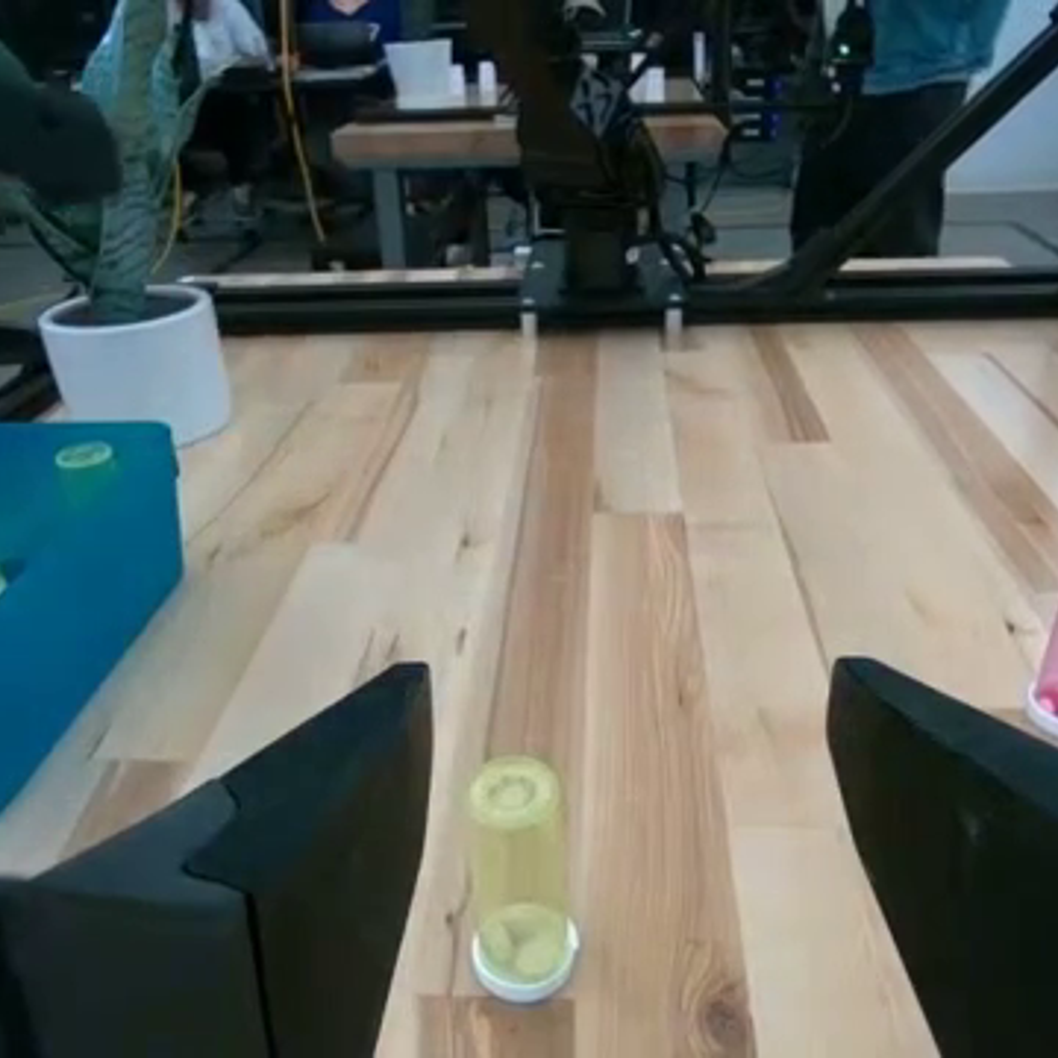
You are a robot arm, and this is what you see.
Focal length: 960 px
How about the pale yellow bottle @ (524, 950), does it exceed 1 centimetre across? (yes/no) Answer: yes
